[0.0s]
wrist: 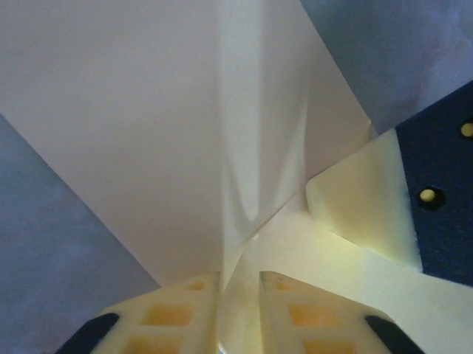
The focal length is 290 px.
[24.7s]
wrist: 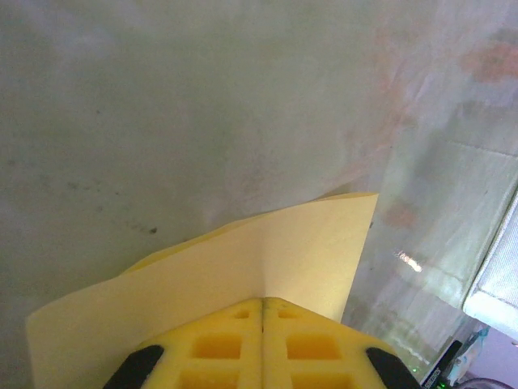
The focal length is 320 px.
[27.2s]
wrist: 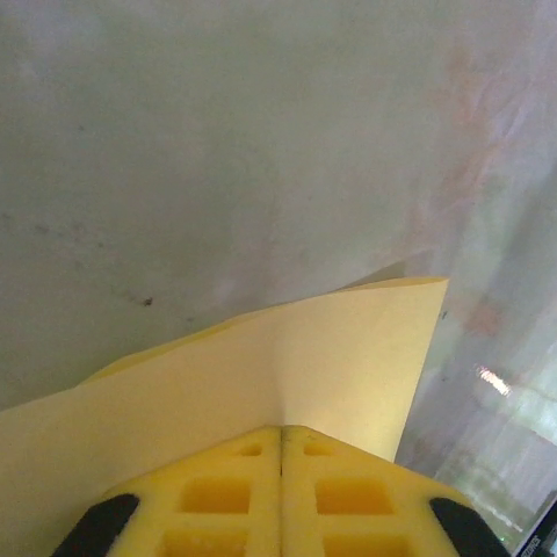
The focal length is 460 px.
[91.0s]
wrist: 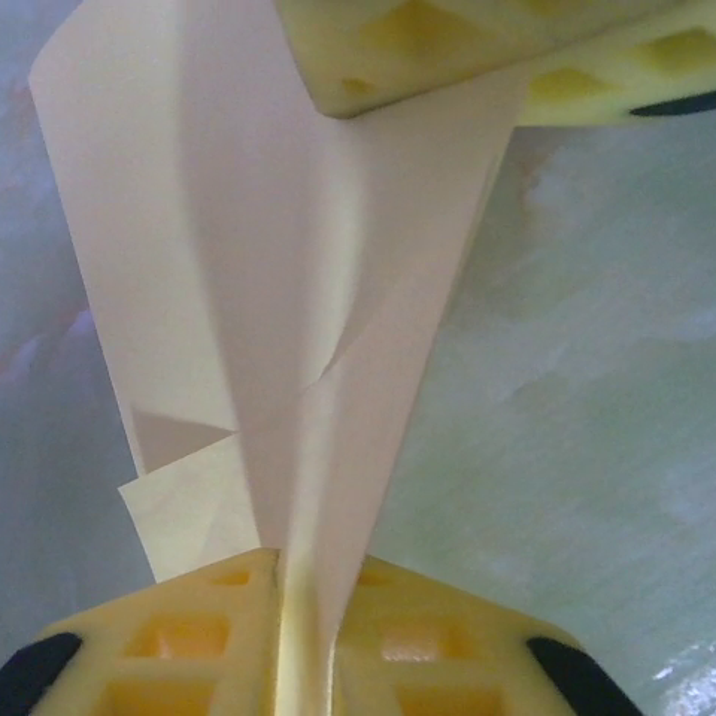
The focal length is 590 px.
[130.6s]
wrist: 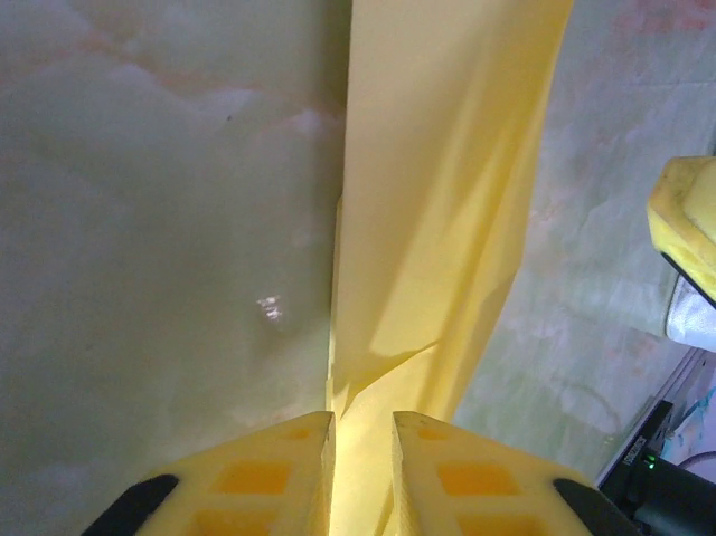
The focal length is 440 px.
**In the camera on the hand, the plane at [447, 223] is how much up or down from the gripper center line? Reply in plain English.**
24 mm up relative to the gripper axis.

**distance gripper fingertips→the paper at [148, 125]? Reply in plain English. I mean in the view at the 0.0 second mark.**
About 54 mm straight-line.

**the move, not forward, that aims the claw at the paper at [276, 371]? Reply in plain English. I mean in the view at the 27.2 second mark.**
About 1 mm to the left and 16 mm up.

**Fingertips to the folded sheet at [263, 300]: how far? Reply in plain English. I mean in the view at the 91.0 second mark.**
Around 46 mm to the folded sheet at [263, 300].

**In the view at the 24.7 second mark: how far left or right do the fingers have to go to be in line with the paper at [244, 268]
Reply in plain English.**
Best guess: 5 mm to the left.

